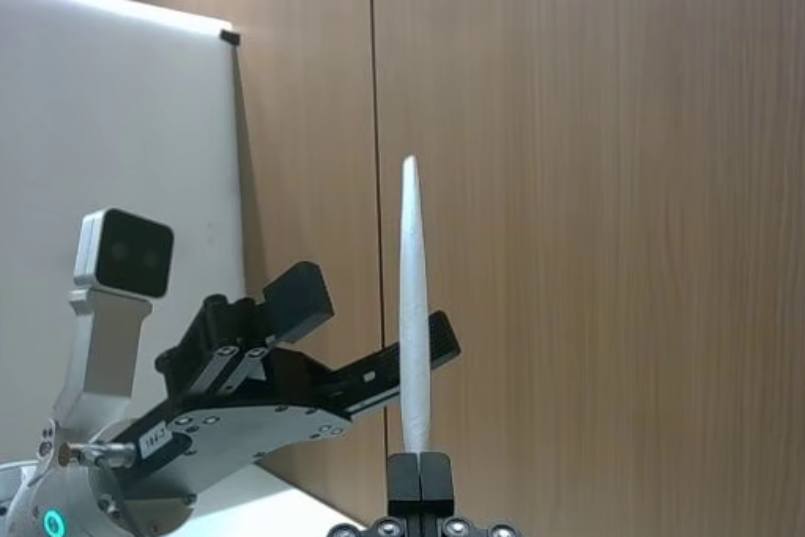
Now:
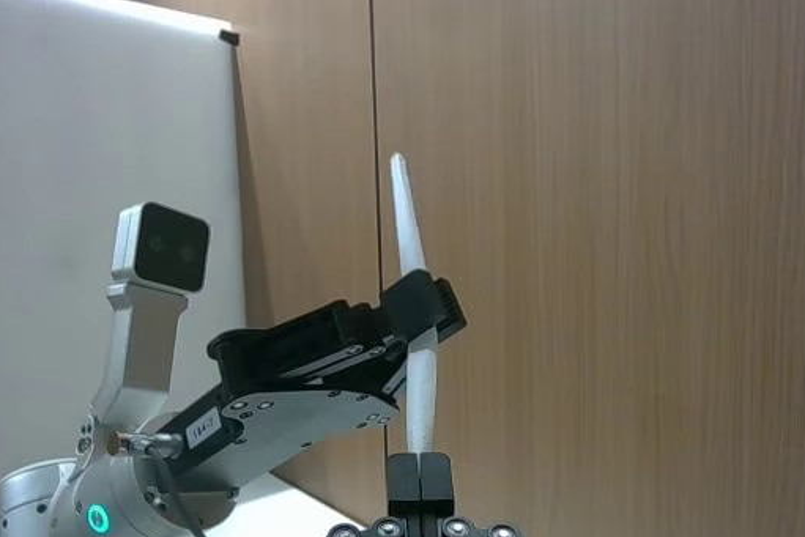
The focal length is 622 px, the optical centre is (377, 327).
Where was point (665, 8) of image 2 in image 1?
[665, 8]
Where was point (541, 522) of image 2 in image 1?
[540, 521]
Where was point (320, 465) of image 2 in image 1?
[320, 464]
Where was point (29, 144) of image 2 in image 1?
[29, 143]
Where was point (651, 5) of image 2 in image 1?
[651, 5]
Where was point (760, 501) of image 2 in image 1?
[759, 500]
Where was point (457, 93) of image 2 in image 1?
[457, 93]
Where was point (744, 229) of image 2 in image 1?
[744, 228]
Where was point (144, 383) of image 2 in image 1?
moved
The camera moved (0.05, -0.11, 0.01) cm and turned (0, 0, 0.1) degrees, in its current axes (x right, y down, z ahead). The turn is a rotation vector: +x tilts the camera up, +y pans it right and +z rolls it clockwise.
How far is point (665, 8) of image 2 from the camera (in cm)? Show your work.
Match in image 1: (665, 8)
Lens distortion: small
Without the rotation = (665, 8) rotated by (0, 0, -0.1) degrees = (664, 7)
Parallax in x = 664 − 665 = -1 px, too small to triangulate
Estimated depth ≈ 40.7 cm
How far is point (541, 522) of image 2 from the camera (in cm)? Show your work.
Match in image 1: (540, 521)
Lens distortion: small
Without the rotation = (540, 521) rotated by (0, 0, -0.1) degrees = (540, 521)
Parallax in x = 540 − 541 = -1 px, too small to triangulate
Estimated depth ≈ 53.9 cm
